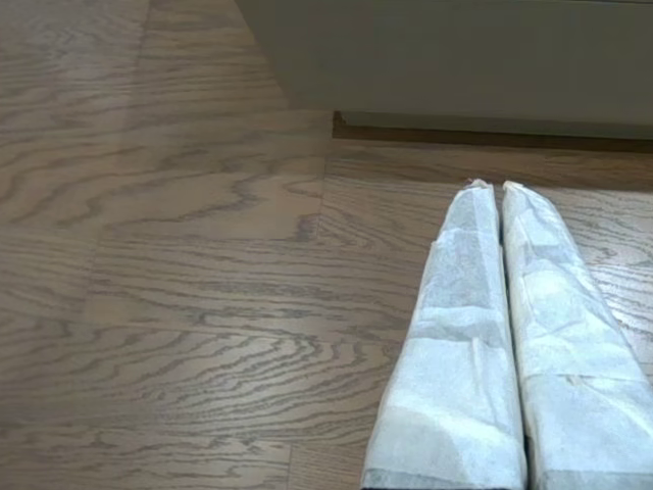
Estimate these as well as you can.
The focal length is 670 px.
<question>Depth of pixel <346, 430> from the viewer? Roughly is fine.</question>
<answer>85 cm</answer>
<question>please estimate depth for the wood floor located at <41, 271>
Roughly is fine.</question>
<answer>99 cm</answer>
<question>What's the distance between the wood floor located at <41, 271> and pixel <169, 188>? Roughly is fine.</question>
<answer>20 cm</answer>
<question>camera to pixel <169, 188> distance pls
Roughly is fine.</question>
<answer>99 cm</answer>
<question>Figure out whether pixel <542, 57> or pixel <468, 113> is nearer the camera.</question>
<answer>pixel <542, 57></answer>
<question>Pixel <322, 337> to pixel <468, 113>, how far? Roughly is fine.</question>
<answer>35 cm</answer>
